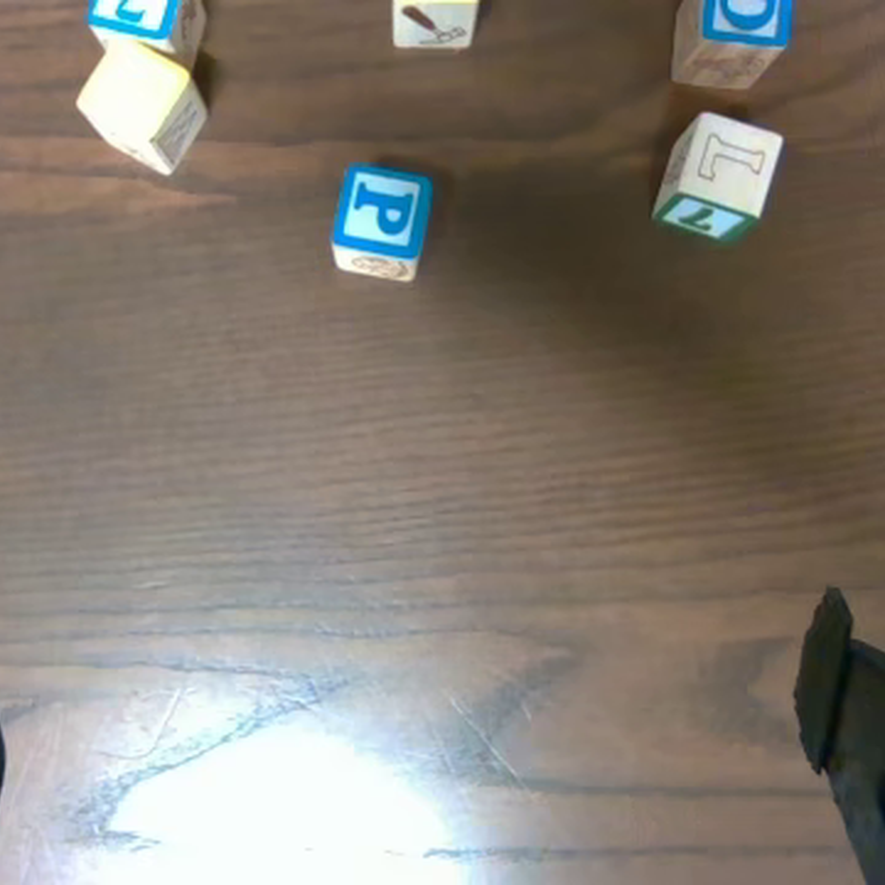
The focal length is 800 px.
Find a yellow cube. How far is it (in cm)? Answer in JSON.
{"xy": [138, 102], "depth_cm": 27.5}
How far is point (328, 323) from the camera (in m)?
0.301
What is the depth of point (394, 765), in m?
0.290
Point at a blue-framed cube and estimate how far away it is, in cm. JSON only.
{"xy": [384, 197], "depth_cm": 27.3}
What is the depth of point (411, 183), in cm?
27.3
